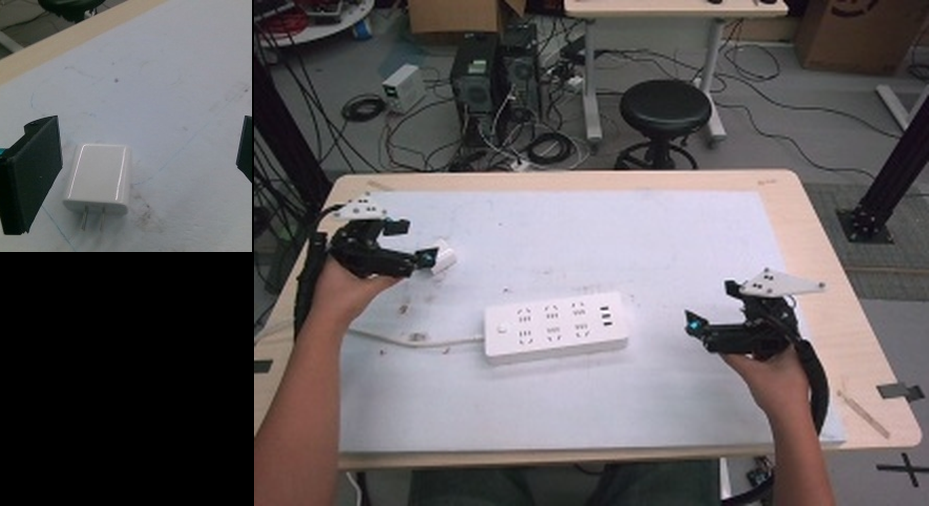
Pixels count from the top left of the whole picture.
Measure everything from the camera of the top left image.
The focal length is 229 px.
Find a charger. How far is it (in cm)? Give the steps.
Pixel: (98, 178)
Endpoints: (95, 211), (99, 144)
Size in pixels = √((99 - 95)² + (211 - 144)²) = 67 px
Real size ≈ 5.1 cm
Depth = focal length × real size / size in pixels = 229 × 5.1 / 67 = 17.4 cm
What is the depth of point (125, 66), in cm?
29.0
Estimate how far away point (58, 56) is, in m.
0.31
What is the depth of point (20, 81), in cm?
27.7
